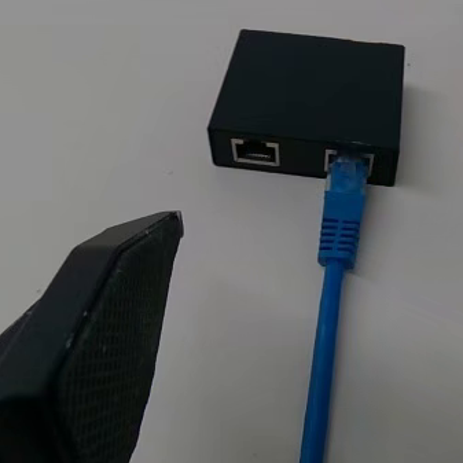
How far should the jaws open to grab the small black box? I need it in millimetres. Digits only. 52
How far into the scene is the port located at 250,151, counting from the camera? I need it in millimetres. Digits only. 155
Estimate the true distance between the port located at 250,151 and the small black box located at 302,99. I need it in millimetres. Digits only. 21
